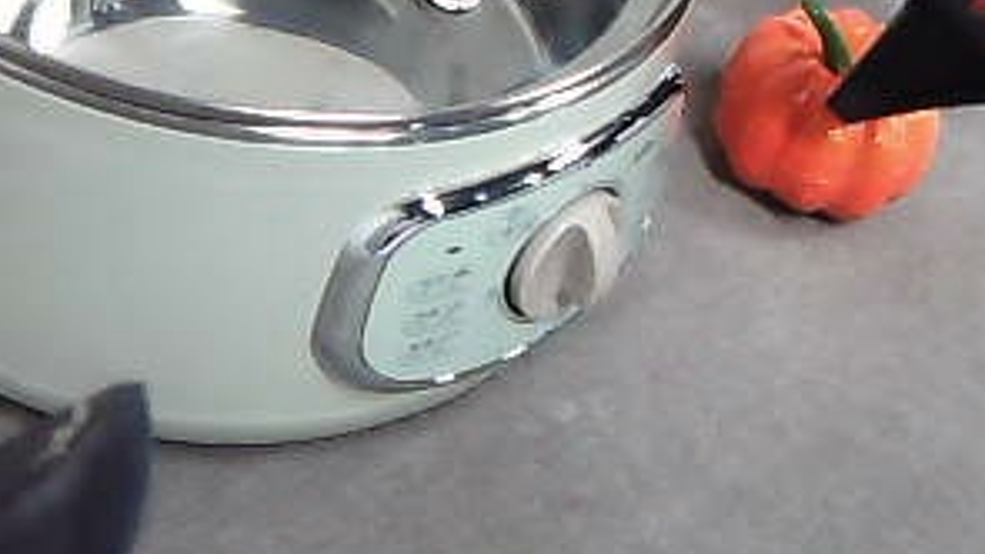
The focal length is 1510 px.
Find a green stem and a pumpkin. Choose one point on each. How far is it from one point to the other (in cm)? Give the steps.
Green stem: at (836, 51), depth ≈ 53.1 cm
Pumpkin: at (823, 165), depth ≈ 53.1 cm
Difference across the image ≈ 4.0 cm
Depth difference = 53.1 − 53.1 = 0.0 cm
Distance = √(difference across the image² + depth difference²) = √(4.0² + 0.0²) = 4.0 cm
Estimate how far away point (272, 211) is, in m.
0.34
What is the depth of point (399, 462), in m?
0.43
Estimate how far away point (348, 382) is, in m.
0.38
